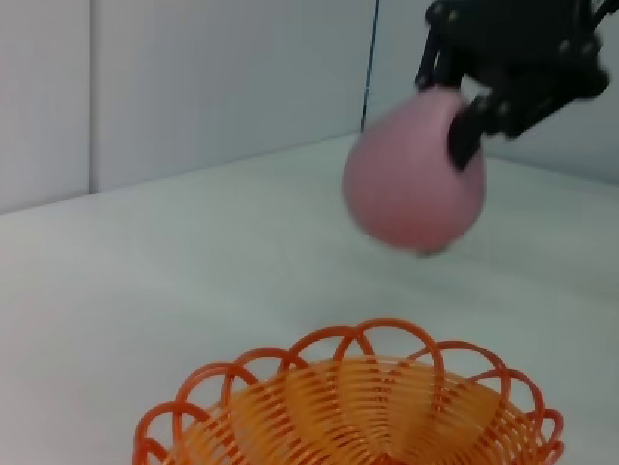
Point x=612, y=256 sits 60 cm from the camera.
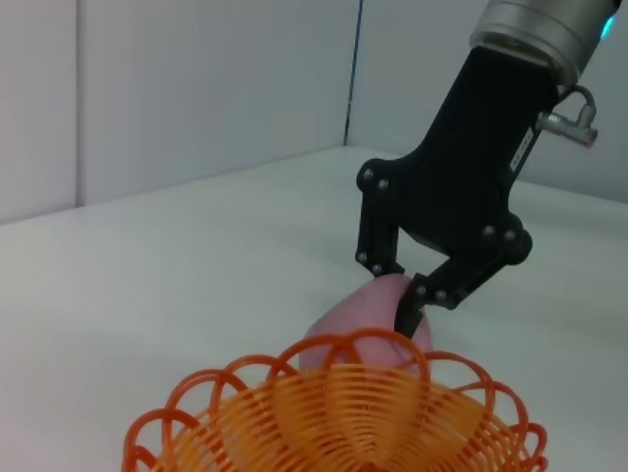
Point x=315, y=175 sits 76 cm from the camera.
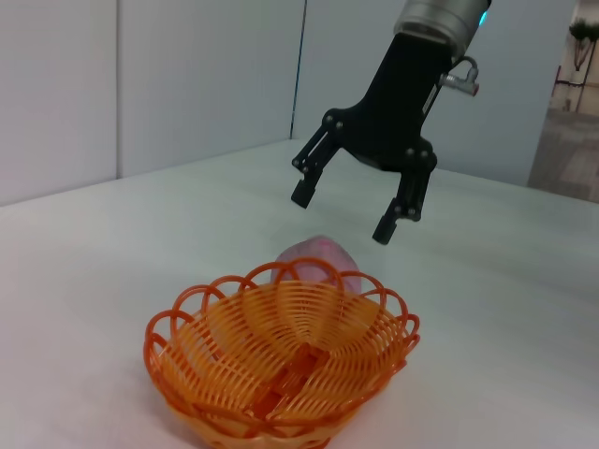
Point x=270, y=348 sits 33 cm from the camera.
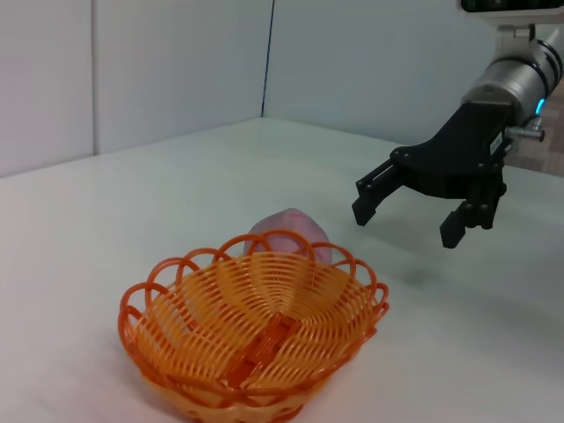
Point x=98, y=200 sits 48 cm from the camera.
